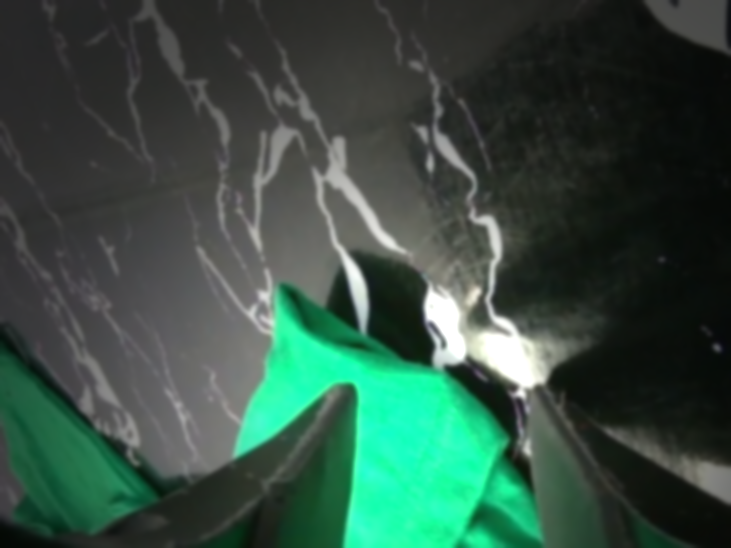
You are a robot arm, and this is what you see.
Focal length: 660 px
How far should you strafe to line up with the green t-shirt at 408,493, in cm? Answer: From here, 0.9 cm left.
